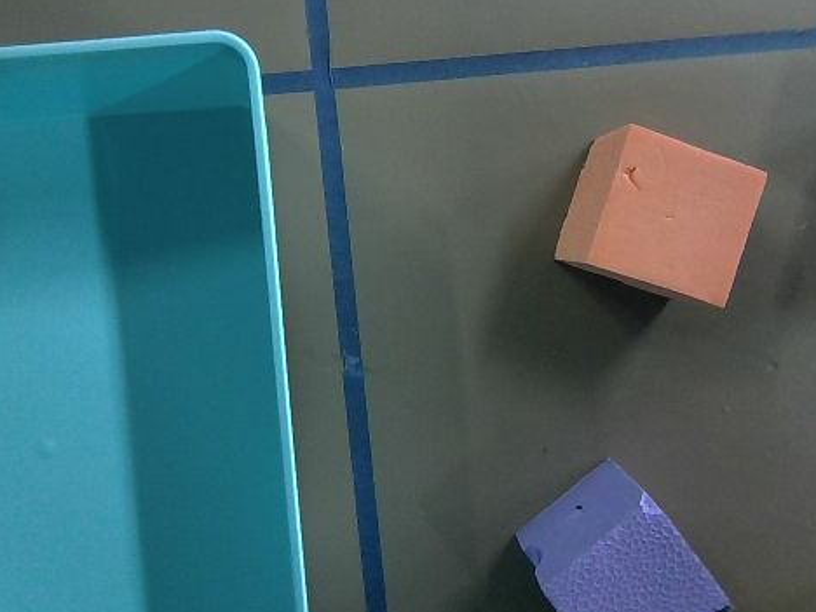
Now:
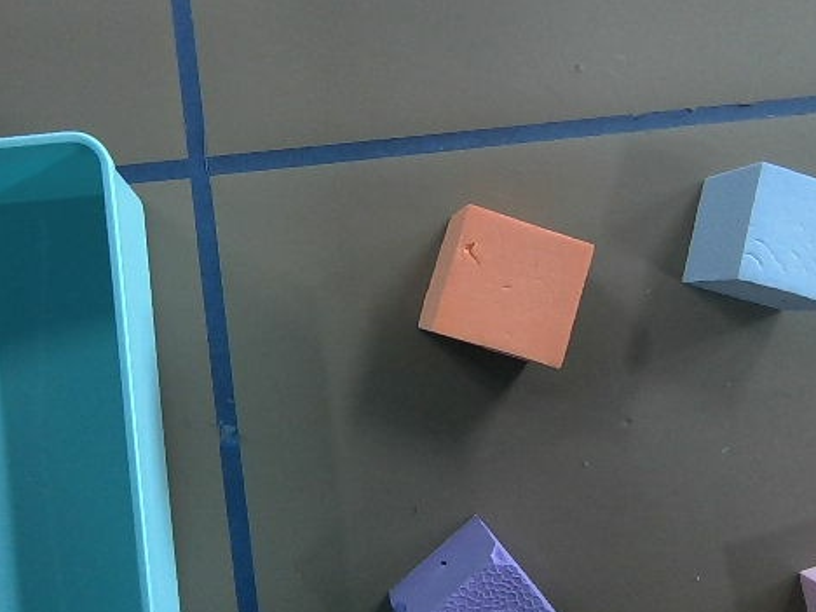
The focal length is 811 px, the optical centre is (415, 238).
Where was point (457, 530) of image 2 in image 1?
[589, 474]
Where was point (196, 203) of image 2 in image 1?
[319, 118]
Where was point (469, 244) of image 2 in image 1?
[630, 169]
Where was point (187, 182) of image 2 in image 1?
[310, 95]
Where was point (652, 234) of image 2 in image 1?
[811, 164]
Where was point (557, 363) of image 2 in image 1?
[721, 302]
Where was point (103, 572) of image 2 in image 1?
[223, 504]
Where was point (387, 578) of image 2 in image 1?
[514, 520]
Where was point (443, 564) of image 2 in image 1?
[579, 508]
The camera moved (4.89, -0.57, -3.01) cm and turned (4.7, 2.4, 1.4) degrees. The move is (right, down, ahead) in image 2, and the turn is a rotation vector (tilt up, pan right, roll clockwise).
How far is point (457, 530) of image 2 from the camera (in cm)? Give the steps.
In image 1: (589, 474)
Lens distortion: small
Without the rotation = (589, 474) rotated by (-4.7, -2.4, -1.4) degrees = (565, 542)
Disparity in x = 565 - 457 = 108 px
Pixels from centre = 565 - 415 = 150 px
Depth = (focal length * move right - pixels from centre * move ahead) / disparity = (811 * 4.89 - 150 * (-3.01)) / 108 = (3965.79 - (-451.5)) / 108 = 4417.29 / 108 = 40.9 cm
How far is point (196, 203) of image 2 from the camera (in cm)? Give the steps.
In image 1: (319, 118)
Lens distortion: small
Without the rotation = (319, 118) rotated by (-4.7, -2.4, -1.4) degrees = (283, 188)
Disparity in x = 283 - 196 = 87 px
Pixels from centre = 283 - 415 = -132 px
Depth = (focal length * move right - pixels from centre * move ahead) / disparity = (811 * 4.89 - (-132) * (-3.01)) / 87 = (3965.79 - 397.32) / 87 = 3568.47 / 87 = 41.0 cm
